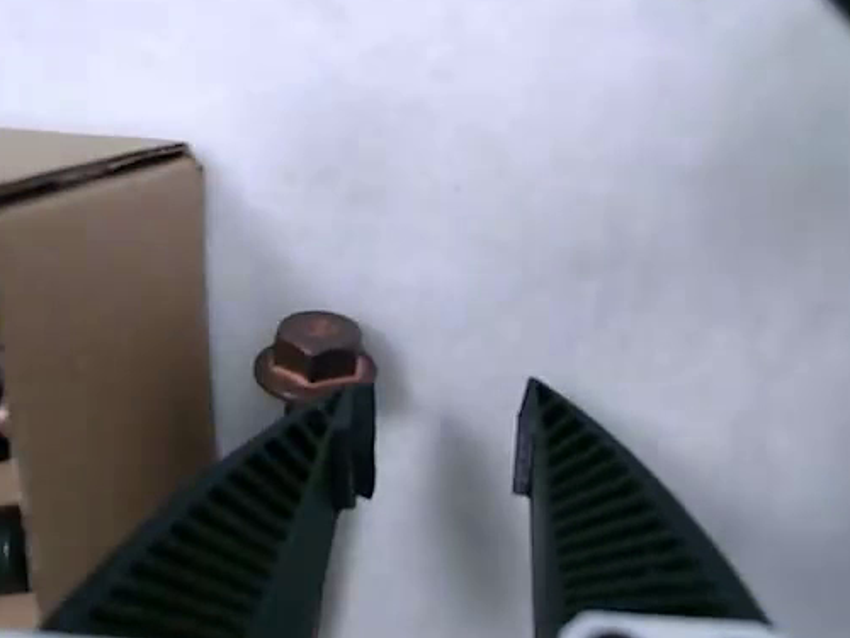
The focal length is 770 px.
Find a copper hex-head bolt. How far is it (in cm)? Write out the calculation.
Position in the image: (317, 356)
Endpoints: (255, 370), (361, 339)
Span in the image = √((361 - 255)² + (370 - 339)²) = 110 px
Actual span ≈ 2.0 cm
Depth = focal length × actual span / span in the image = 770 × 2.0 / 110 = 14.0 cm
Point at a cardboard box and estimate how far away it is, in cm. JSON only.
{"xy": [82, 225], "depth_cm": 10.6}
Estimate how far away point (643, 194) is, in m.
0.124
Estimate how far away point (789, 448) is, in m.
0.131
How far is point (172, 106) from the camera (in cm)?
13.6
